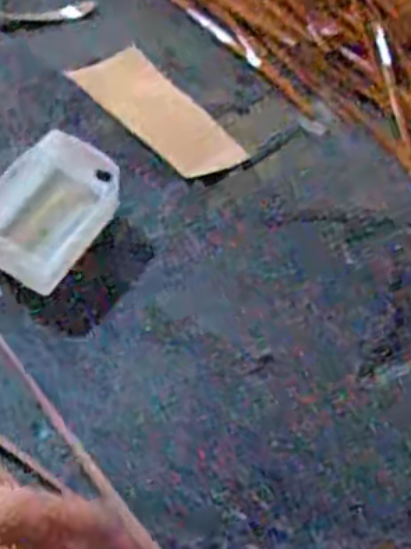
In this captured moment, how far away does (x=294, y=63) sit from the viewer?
0.803 m

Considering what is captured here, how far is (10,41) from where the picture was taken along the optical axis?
0.761m

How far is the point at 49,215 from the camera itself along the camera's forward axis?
623 millimetres

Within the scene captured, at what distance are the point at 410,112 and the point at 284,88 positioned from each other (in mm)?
109

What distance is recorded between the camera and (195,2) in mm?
834

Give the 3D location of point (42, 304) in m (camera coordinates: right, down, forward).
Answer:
(-0.115, 0.021, 0.609)

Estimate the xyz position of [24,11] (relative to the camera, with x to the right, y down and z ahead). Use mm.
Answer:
(-164, -238, 784)

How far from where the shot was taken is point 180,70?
78.1 centimetres

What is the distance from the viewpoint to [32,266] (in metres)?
0.614

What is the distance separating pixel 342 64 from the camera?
2.621ft

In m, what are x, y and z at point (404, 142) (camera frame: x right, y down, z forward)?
(0.166, -0.111, 0.768)

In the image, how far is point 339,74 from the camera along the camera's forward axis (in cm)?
79.5

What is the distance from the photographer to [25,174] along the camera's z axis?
623 millimetres

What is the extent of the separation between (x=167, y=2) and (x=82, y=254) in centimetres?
32.2
